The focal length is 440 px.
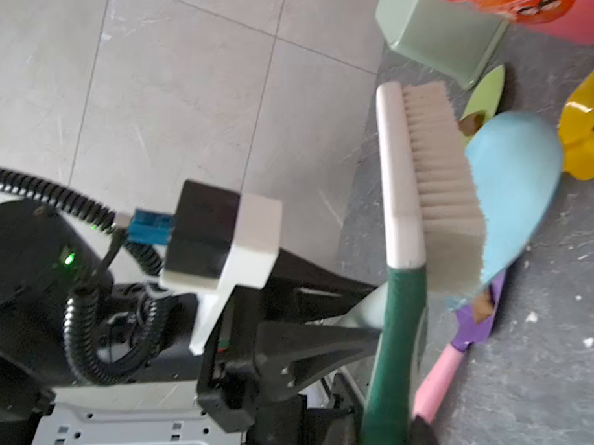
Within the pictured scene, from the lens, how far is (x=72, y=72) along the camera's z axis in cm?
73.3

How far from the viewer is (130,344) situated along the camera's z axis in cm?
27.0

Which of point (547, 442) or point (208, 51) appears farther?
point (208, 51)

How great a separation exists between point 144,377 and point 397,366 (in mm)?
225

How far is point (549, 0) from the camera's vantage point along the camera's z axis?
231mm

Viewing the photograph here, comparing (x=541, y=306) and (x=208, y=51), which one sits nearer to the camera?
(x=541, y=306)

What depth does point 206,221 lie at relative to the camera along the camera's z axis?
0.675ft

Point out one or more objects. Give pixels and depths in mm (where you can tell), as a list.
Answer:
- blue trowel [519, 166]
- white-headed brush [445, 181]: 116 mm

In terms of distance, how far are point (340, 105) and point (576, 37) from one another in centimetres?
54.3

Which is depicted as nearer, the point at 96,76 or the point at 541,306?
the point at 541,306

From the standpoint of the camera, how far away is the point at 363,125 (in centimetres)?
80.4

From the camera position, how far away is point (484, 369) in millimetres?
354

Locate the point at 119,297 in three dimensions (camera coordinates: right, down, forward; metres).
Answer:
(-0.097, 0.039, 0.281)

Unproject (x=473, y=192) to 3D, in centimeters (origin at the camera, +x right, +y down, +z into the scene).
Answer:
(4.8, -0.8, 11.2)

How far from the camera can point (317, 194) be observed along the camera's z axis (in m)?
0.808

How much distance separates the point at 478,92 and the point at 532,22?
0.519ft

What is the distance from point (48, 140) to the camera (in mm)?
742

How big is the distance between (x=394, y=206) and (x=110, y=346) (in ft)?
0.704
